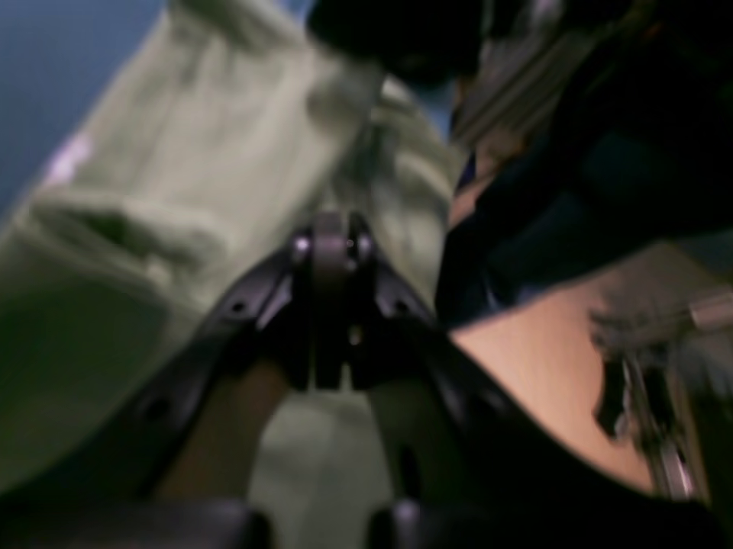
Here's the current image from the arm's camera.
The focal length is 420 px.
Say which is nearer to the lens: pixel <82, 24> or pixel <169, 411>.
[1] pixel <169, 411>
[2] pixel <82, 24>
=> 1
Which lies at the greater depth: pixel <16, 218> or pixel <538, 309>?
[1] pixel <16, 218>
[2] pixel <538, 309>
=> 2
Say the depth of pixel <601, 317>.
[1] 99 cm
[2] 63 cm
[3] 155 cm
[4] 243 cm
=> 3
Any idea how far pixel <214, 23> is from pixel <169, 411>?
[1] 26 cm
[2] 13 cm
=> 1
